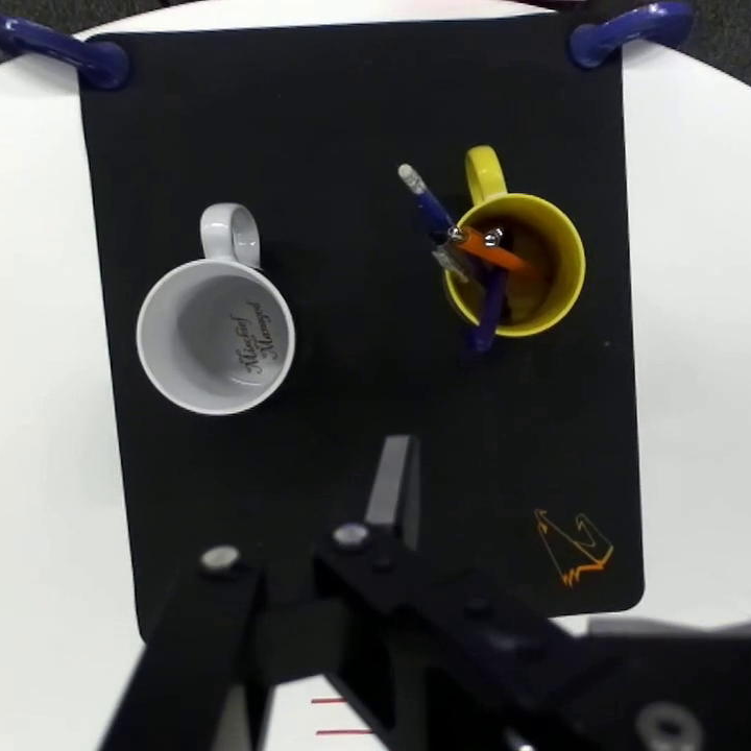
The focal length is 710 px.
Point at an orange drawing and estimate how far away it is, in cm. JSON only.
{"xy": [580, 554], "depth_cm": 52.8}
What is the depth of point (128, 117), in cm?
48.5
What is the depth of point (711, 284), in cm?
51.9
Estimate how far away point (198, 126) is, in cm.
48.9
